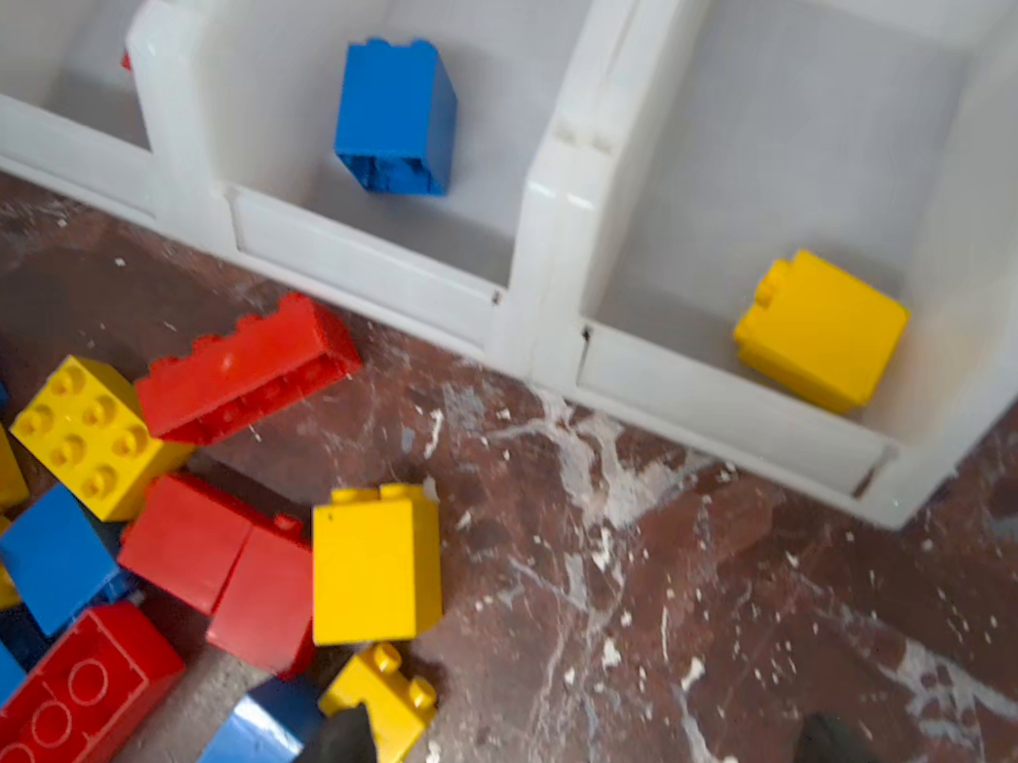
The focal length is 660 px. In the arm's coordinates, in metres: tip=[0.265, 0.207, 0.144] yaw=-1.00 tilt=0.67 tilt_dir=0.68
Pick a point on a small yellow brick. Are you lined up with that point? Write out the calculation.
Small yellow brick: at (375, 532)
Where the gripper would land, going straight down: (602, 603)
Error right in the image ≈ -0.069 m
Error up in the image ≈ 0.023 m
Image right, in the arm's axes = (cos(yaw), sin(yaw)) = (cos(-1.00), sin(-1.00)) = (0.540, -0.841)
Image up, in the arm's axes = (-sin(yaw), cos(yaw)) = (0.841, 0.540)
Move = error right × image right + error up × image up = -0.069 × (0.540, -0.841) + 0.023 × (0.841, 0.540) = (-0.018, 0.070) m
Target = tip + move = (0.265, 0.207) + (-0.018, 0.070) = (0.247, 0.277) m
Length of the move = √((-0.018)² + 0.070²) = 0.072 m
Lined up (within 0.02 m)? 0.072 ≥ 0.02, so no
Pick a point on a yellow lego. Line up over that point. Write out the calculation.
Yellow lego: at (83, 430)
Where the gripper would land, going straight down: (602, 603)
Error right in the image ≈ -0.179 m
Error up in the image ≈ 0.056 m
Image right, in the arm's axes = (cos(yaw), sin(yaw)) = (cos(-1.00), sin(-1.00)) = (0.540, -0.841)
Image up, in the arm's axes = (-sin(yaw), cos(yaw)) = (0.841, 0.540)
Move = error right × image right + error up × image up = -0.179 × (0.540, -0.841) + 0.056 × (0.841, 0.540) = (-0.050, 0.181) m
Target = tip + move = (0.265, 0.207) + (-0.050, 0.181) = (0.215, 0.388) m
Length of the move = √((-0.050)² + 0.181²) = 0.188 m
Lined up to begin with (within 0.02 m)? 0.188 ≥ 0.02, so no
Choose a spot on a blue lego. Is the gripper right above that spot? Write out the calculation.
Blue lego: at (271, 727)
Where the gripper would land, going straight down: (602, 603)
Error right in the image ≈ -0.098 m
Error up in the image ≈ -0.030 m
Image right, in the arm's axes = (cos(yaw), sin(yaw)) = (cos(-1.00), sin(-1.00)) = (0.540, -0.841)
Image up, in the arm's axes = (-sin(yaw), cos(yaw)) = (0.841, 0.540)
Move = error right × image right + error up × image up = -0.098 × (0.540, -0.841) + (-0.030) × (0.841, 0.540) = (-0.078, 0.066) m
Target = tip + move = (0.265, 0.207) + (-0.078, 0.066) = (0.187, 0.273) m
Length of the move = √((-0.078)² + 0.066²) = 0.102 m
Lined up (within 0.02 m)? 0.102 ≥ 0.02, so no
